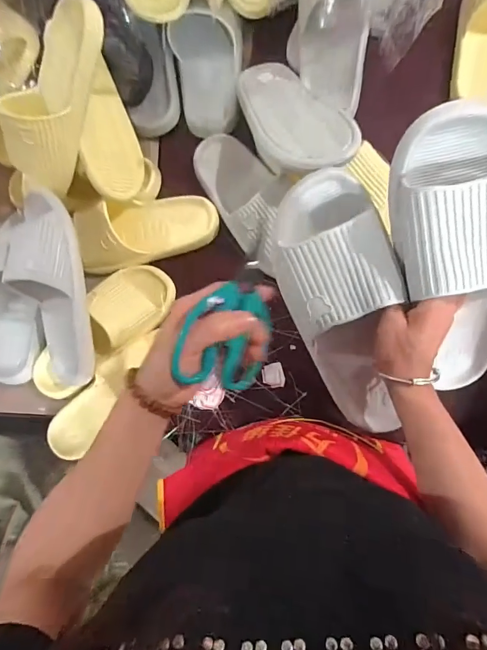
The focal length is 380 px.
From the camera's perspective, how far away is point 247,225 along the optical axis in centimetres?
53.3

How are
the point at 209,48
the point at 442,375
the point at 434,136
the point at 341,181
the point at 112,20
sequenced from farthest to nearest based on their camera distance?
the point at 209,48 → the point at 112,20 → the point at 442,375 → the point at 341,181 → the point at 434,136

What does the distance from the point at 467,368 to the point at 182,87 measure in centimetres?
57.9

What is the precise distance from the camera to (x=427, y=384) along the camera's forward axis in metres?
0.352

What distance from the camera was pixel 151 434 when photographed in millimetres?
322

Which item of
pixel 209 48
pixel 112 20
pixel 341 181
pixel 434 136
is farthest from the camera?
pixel 209 48

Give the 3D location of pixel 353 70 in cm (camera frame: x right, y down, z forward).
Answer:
(15.5, -35.7, 55.0)

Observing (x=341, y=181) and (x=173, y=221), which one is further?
(x=173, y=221)

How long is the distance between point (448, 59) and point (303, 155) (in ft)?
1.004

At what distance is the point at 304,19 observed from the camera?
0.557 m

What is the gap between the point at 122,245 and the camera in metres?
0.559

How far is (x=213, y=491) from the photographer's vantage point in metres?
0.362

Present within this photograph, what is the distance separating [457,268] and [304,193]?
0.527 ft

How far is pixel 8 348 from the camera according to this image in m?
0.580

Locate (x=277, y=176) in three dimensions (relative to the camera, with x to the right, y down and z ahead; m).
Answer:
(0.050, -0.215, 0.565)

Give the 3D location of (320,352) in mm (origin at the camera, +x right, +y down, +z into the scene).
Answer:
(84, 30, 424)

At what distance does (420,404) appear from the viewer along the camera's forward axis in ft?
1.138

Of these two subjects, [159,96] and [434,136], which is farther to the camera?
[159,96]

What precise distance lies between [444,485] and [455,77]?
1.856ft

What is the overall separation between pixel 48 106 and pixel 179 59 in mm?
235

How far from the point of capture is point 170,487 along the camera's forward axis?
0.415 meters

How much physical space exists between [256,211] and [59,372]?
1.173 ft

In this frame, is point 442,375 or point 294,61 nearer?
point 442,375
